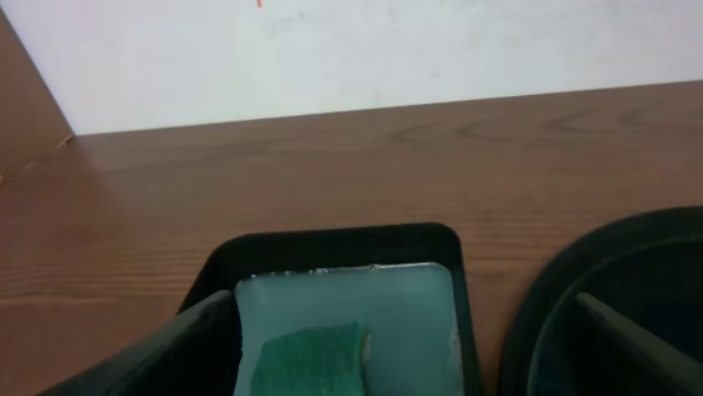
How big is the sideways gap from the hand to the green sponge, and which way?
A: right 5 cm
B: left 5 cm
B
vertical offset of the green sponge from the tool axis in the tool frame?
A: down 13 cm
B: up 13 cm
A
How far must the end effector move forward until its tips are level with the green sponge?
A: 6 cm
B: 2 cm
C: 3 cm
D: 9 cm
D
